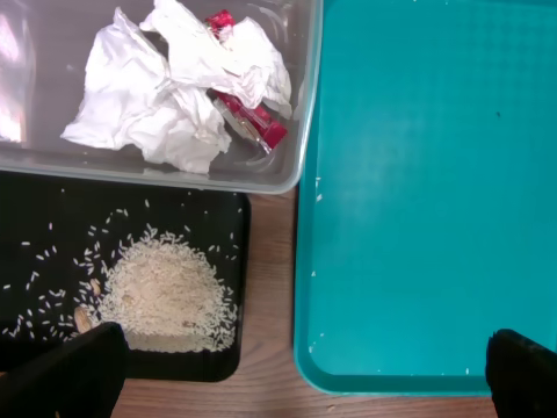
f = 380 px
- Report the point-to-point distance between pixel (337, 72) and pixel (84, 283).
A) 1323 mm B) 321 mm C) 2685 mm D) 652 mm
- B)
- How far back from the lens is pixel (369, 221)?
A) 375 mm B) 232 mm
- A)
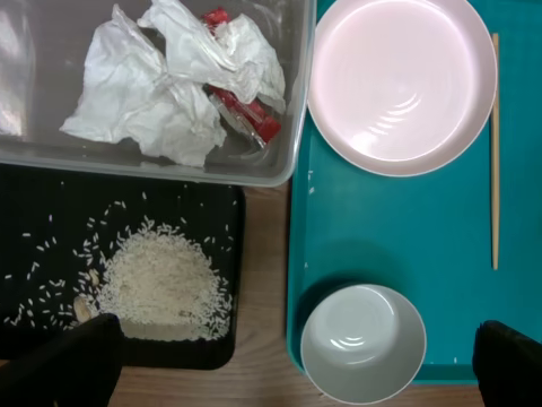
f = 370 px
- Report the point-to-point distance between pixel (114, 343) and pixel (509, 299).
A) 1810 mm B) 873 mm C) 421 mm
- C)
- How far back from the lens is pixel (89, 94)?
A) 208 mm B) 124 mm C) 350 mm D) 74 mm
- C)
